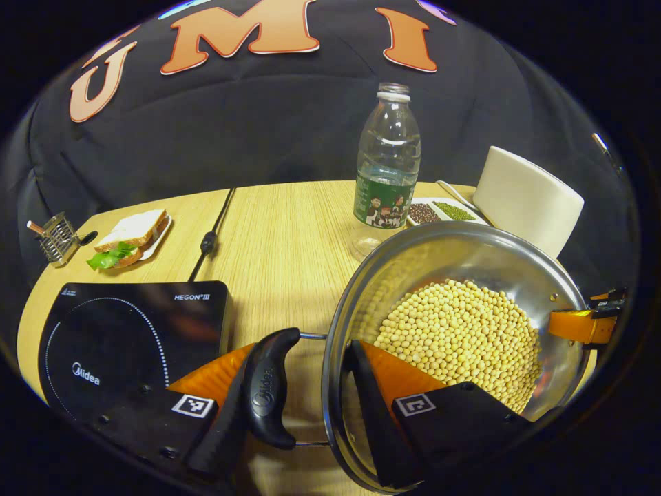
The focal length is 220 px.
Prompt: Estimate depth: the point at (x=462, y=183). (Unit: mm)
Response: 470 millimeters

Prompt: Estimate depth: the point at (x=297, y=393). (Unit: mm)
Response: 137 millimeters

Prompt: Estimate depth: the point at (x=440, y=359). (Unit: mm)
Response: 147 millimeters

